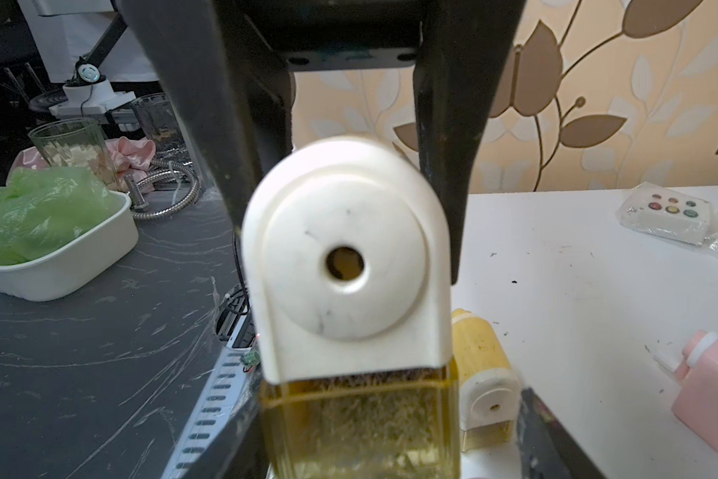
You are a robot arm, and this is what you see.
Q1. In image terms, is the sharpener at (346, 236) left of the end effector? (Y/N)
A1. Y

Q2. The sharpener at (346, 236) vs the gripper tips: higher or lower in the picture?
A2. higher

